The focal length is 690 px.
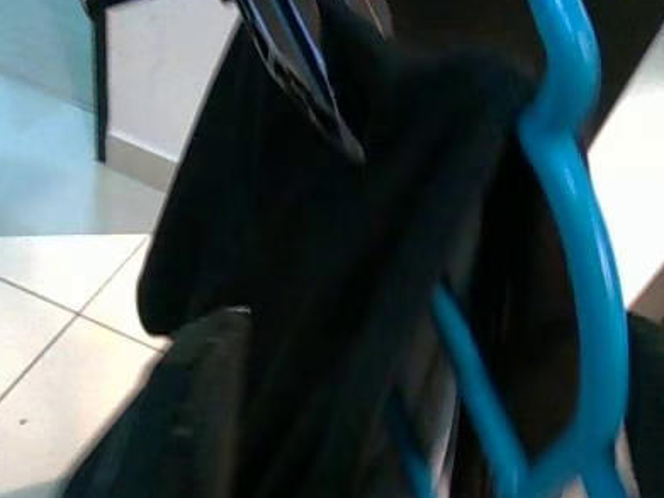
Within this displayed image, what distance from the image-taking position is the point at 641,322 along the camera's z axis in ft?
0.343

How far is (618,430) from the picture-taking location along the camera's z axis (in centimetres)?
9.3

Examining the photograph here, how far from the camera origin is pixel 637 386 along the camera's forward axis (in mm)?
88

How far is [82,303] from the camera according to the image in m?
1.180

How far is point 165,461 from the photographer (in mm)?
74
